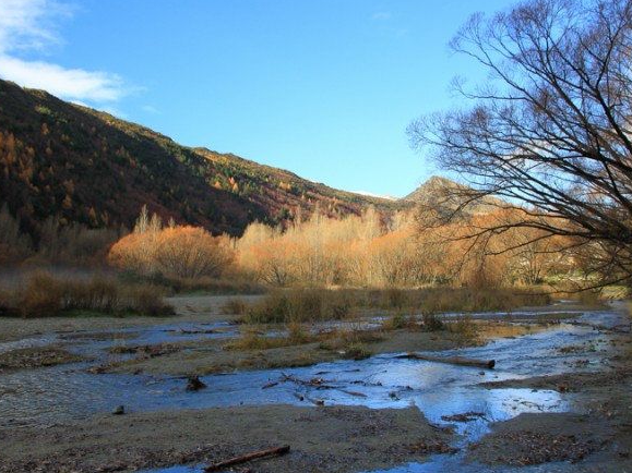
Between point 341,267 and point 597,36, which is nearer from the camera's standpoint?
point 597,36

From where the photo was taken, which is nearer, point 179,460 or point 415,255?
point 179,460

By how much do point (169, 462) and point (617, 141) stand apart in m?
13.5

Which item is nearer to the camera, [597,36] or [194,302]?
[597,36]

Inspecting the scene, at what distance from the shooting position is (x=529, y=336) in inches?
728

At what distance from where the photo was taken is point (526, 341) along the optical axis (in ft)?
55.2

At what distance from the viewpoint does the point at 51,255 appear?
5941cm

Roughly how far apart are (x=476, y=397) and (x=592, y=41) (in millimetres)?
9801

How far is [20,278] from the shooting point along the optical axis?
27811 millimetres

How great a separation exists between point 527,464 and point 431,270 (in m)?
53.4

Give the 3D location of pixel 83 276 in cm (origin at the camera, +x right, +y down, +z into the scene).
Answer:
(-1381, 238, 3094)

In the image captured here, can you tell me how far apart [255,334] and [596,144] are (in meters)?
10.9

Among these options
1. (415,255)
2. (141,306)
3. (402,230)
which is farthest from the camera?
(402,230)

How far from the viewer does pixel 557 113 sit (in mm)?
14057

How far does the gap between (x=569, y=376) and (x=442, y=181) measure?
25.4 ft

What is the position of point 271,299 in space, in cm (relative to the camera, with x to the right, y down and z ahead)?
(-211, 296, 2470)

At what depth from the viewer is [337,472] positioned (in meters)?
5.15

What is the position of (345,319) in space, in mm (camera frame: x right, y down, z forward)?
(1348, 3868, 24348)

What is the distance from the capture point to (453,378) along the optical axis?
34.0 ft

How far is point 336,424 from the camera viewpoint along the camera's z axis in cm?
688

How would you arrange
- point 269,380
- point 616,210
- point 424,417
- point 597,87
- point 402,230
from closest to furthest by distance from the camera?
point 424,417, point 269,380, point 597,87, point 616,210, point 402,230

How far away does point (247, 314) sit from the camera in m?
24.5

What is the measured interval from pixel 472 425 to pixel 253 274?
62.0m
